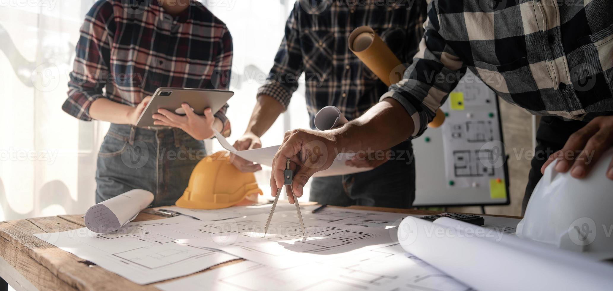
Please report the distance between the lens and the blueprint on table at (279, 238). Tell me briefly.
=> Somewhere near 92.8cm.
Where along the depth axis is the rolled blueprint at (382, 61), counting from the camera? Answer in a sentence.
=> The depth is 136.4cm.
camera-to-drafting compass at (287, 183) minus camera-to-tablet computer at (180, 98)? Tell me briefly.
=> Estimated -41.8cm.
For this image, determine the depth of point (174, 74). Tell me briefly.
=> Close to 168.7cm.
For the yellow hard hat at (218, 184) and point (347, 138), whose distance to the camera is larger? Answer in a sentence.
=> The yellow hard hat at (218, 184) is further away.
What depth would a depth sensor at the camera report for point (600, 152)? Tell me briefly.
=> Estimated at 76.9cm.
